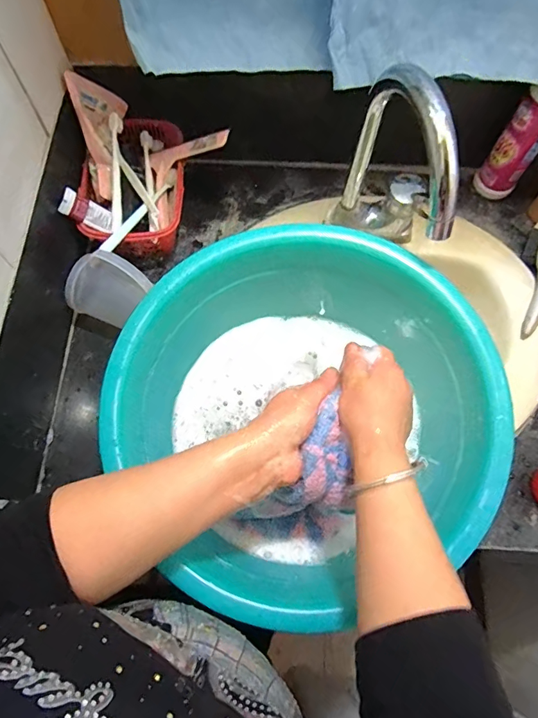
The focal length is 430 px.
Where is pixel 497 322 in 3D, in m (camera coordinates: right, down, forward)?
(0.338, -0.051, 0.651)

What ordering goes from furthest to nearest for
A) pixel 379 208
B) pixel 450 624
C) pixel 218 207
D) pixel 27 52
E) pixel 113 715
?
pixel 218 207 > pixel 379 208 > pixel 27 52 > pixel 450 624 > pixel 113 715

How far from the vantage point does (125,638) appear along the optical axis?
0.21 meters

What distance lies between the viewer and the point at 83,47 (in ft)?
1.96

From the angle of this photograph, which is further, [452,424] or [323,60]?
[323,60]

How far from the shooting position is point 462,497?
39.9 centimetres

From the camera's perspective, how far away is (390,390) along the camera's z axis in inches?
15.10

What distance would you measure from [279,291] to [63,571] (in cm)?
37.4

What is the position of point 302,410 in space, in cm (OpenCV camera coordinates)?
(2.8, 4.5, 36.1)

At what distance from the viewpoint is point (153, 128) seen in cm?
67.2

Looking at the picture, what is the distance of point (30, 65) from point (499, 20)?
53.7 cm

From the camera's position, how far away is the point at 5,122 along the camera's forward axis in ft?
1.50

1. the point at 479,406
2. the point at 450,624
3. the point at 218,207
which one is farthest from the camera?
the point at 218,207

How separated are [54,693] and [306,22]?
0.65 meters

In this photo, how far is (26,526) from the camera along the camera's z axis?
26.9 centimetres

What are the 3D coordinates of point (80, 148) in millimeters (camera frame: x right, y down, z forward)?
(-266, -293, 618)

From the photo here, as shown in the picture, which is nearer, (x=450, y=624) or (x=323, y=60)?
(x=450, y=624)

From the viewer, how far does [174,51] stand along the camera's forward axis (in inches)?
20.69

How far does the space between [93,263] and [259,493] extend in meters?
0.39

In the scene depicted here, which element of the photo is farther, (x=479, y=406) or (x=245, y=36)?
(x=245, y=36)

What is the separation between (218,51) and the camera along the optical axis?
1.749 feet

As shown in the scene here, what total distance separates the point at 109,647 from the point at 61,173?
58.3 cm

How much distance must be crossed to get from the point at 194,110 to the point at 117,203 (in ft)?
1.23
